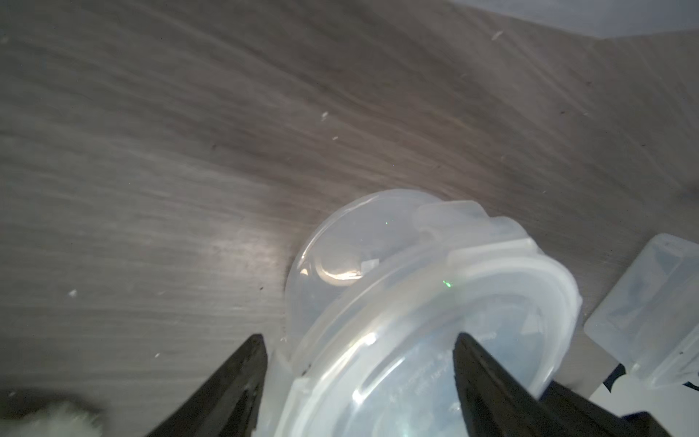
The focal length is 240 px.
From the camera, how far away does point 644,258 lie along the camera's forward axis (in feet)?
1.035

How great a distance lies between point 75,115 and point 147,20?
0.046m

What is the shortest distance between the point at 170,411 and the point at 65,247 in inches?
5.10

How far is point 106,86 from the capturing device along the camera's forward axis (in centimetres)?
9.7

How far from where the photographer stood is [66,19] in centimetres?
8.7

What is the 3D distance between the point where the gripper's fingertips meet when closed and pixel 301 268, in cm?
7.5

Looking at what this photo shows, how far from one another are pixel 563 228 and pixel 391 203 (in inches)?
7.74

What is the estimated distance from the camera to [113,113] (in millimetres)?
101

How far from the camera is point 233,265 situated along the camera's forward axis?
5.69 inches

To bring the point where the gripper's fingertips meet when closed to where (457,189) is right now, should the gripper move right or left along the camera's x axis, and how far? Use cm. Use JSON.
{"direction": "right", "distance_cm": 7.4}

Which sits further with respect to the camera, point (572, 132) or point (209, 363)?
point (572, 132)

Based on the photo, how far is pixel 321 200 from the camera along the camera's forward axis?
146mm

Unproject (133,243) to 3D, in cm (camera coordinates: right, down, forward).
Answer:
(-11.1, 1.5, 12.2)

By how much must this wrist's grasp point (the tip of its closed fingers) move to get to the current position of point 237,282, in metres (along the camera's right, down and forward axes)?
(-0.072, -0.009, 0.054)

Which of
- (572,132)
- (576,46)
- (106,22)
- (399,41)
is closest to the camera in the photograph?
(106,22)

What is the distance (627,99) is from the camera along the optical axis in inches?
7.80

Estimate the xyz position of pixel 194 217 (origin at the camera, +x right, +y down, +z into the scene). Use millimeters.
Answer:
(-83, 3, 127)

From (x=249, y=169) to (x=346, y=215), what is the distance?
6.1 cm

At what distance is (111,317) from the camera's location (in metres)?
0.133

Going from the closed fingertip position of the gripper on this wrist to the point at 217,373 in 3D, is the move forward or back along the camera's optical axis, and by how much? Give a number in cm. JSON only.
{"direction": "back", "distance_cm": 2.3}

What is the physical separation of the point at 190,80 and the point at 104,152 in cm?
4.7

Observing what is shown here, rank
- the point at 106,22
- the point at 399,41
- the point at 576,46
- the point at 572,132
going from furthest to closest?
the point at 572,132, the point at 576,46, the point at 399,41, the point at 106,22

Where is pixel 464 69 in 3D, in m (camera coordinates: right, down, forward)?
(0.064, -0.077, 0.143)

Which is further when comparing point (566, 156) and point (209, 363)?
point (566, 156)

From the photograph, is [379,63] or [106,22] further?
[379,63]

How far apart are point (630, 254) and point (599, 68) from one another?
271 mm

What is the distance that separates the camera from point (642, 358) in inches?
11.38
